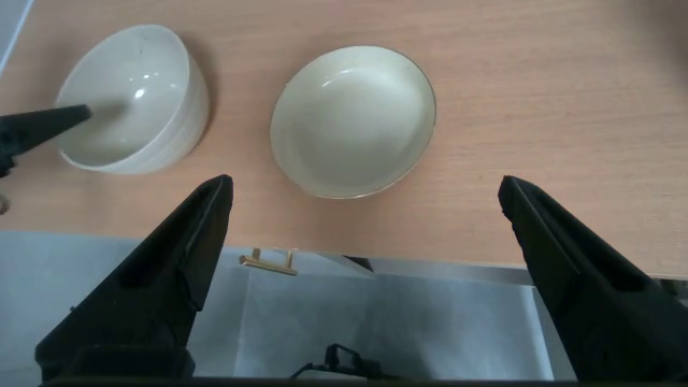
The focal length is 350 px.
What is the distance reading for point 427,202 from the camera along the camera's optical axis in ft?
0.974

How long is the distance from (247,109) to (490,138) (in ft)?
0.806

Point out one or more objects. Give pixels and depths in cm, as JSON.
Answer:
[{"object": "shallow cream bowl", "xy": [353, 118], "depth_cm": 34.0}, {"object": "deep cream bowl", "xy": [134, 97], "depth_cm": 40.1}]

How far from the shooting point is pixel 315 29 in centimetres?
38.8

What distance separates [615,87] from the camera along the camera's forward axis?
28.3 centimetres

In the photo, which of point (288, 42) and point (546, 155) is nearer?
point (546, 155)

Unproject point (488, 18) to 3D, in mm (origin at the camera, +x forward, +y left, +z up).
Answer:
(335, -140, 167)

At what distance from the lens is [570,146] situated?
0.913 ft

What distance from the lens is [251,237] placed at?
336 millimetres

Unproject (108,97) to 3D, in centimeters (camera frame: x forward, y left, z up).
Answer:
(38.5, 25.9, 10.6)

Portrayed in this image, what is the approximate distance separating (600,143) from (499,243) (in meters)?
0.112

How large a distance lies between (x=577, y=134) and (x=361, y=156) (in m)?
0.178

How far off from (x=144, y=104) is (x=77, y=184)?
0.130 metres

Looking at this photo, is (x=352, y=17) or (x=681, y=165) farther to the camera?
(x=352, y=17)

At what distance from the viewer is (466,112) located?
311mm

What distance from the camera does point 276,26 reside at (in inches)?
15.81

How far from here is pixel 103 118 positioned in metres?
0.378
